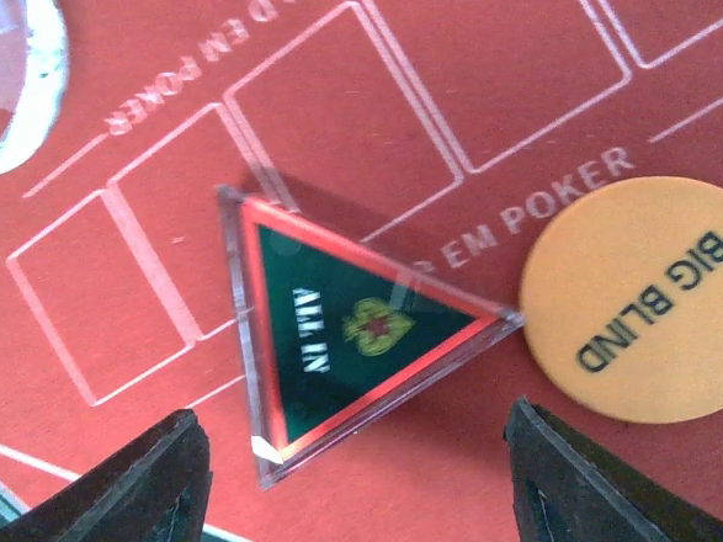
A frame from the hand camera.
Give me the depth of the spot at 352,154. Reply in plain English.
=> From the viewpoint of this photo, the spot at 352,154 is 10.5 cm away.
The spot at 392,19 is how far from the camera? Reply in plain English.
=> From where the picture was taken, the spot at 392,19 is about 10.0 cm away.
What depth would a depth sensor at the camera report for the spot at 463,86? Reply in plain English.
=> The camera is separated from the spot at 463,86 by 9.9 cm.
